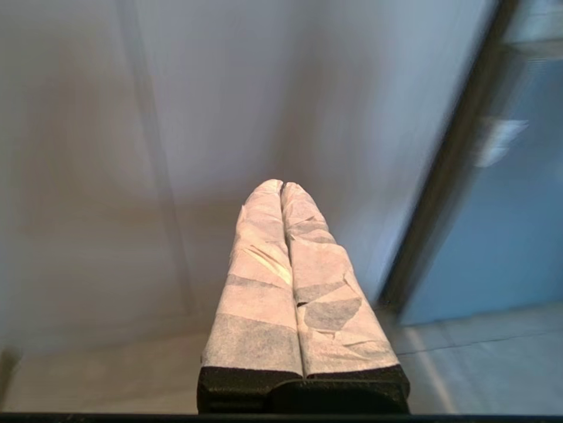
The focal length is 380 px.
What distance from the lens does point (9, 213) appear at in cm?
66.4

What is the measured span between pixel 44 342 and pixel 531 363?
133.1cm

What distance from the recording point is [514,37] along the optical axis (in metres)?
0.653

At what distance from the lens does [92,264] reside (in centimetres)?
81.2

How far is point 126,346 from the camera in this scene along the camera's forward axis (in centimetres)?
105.7

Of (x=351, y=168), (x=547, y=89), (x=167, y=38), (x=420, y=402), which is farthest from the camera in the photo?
(x=420, y=402)

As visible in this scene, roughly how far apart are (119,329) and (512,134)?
3.301ft

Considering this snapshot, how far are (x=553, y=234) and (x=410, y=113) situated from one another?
518mm

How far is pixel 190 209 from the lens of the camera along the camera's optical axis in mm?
769

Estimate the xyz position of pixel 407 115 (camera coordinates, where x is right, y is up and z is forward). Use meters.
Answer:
(0.225, 0.175, 0.729)

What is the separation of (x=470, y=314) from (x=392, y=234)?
42.4 centimetres

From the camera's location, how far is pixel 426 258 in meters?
0.961

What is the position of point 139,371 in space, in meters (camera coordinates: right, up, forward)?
(-0.390, -0.435, 1.015)

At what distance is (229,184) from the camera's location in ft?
2.448

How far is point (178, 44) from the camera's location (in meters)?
0.541

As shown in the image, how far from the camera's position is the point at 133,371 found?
1.010 m

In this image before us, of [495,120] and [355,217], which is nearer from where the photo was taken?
[495,120]

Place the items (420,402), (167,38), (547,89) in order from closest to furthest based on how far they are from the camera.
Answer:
(167,38), (547,89), (420,402)

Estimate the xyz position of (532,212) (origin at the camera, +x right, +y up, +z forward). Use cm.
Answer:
(53.1, -0.2, 87.6)

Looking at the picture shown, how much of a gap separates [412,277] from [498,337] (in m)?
0.371

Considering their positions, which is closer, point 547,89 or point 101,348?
point 547,89

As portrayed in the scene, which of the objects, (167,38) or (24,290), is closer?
(167,38)

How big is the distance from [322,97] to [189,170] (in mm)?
268
